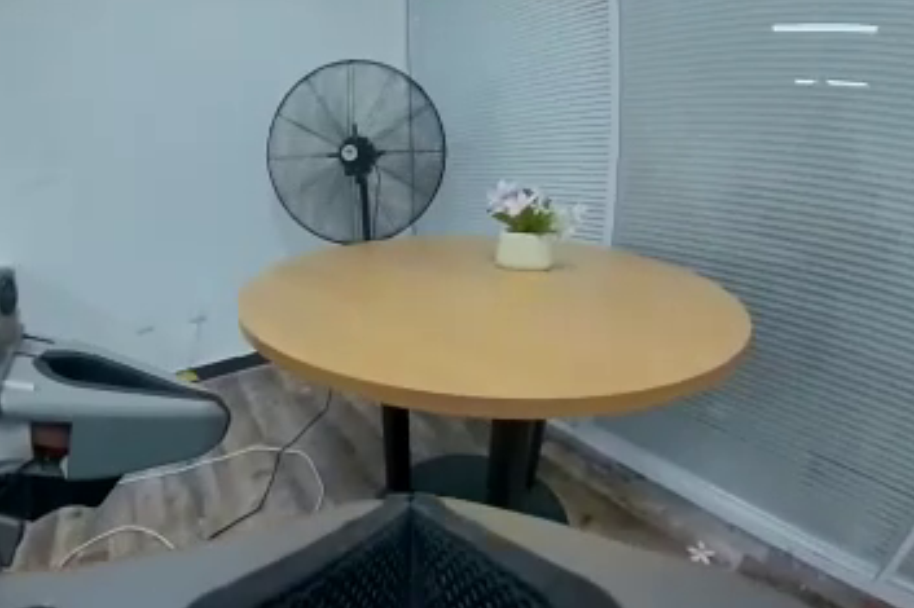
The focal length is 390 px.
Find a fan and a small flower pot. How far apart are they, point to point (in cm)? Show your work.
Fan: at (356, 143), depth ≈ 156.7 cm
Small flower pot: at (516, 249), depth ≈ 79.9 cm
Offset in the image plane ≈ 72.8 cm
Depth offset = 156.7 - 79.9 = 76.8 cm
Straight-line distance = sqrt(offset in the image plane^2 + depth offset^2) = sqrt(72.8^2 + 76.8^2) = 105.8 cm
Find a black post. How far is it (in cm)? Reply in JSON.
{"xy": [394, 420], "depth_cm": 102.4}
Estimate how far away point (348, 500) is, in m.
1.147
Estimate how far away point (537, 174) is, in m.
1.307
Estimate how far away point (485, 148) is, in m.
1.483
